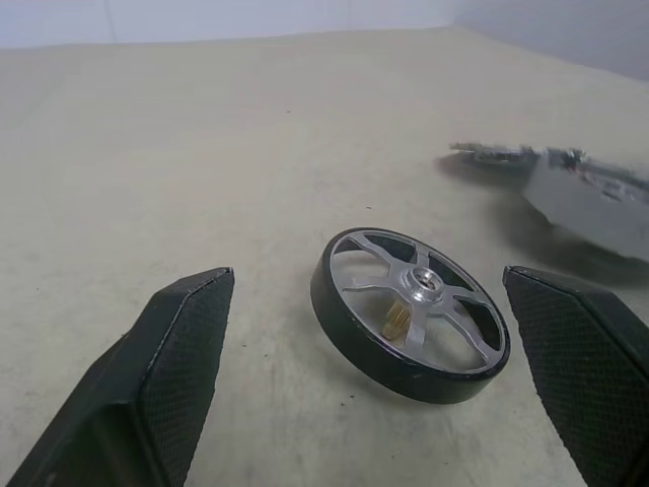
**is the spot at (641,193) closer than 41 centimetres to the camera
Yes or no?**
yes

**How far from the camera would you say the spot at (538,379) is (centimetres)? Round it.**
9 centimetres

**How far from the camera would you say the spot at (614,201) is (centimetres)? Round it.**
18 centimetres

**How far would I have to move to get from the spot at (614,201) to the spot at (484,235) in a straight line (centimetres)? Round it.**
6 centimetres

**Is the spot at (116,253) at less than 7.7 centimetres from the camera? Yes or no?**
no

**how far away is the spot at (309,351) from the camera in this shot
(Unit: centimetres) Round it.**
15 centimetres

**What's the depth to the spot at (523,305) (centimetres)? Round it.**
9 centimetres

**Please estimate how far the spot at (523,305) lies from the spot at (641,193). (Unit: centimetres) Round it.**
15 centimetres

